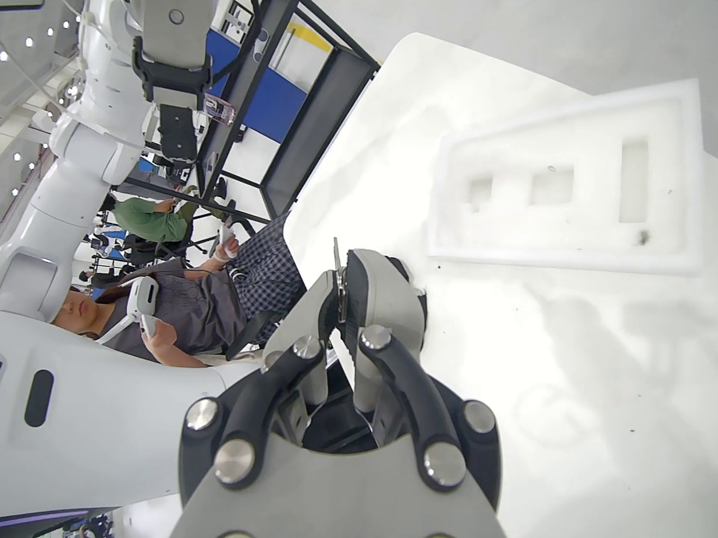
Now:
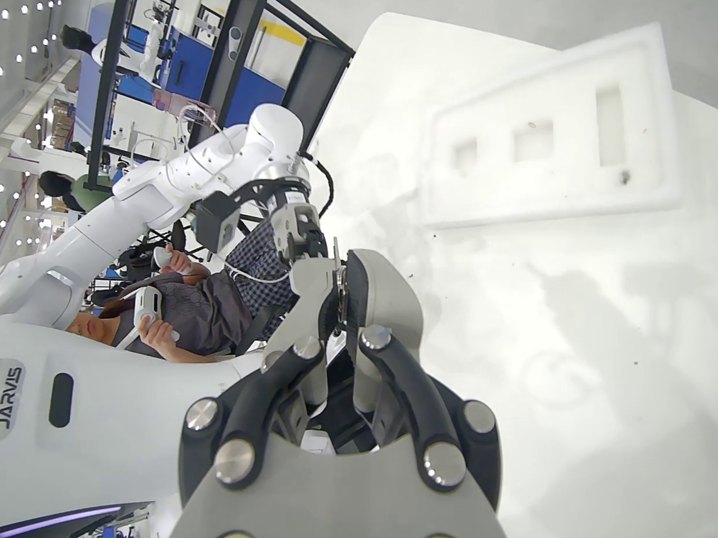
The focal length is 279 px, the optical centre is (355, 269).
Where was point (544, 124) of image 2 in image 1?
[565, 170]
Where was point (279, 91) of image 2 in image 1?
[301, 94]
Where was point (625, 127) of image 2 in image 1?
[649, 184]
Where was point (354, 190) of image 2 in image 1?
[362, 208]
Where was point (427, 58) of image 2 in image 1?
[451, 84]
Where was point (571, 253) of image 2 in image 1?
[578, 306]
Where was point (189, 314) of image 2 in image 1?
[184, 310]
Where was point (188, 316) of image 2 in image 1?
[183, 311]
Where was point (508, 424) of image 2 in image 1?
hidden
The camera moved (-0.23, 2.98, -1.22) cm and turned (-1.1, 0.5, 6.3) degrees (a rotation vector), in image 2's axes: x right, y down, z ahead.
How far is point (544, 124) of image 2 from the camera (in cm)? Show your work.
Match in image 1: (565, 170)
Lens distortion: too large to triangulate
Depth by eye ≈ 34.5 cm
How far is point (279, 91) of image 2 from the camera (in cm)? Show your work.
Match in image 1: (301, 94)
Lens distortion: small
With the camera's turn undone = (301, 94) rotated by (1.1, -0.5, -6.3) degrees = (278, 93)
Shift in y = 93 - 91 = 2 px, too small to triangulate
Depth by eye ≈ 178.0 cm
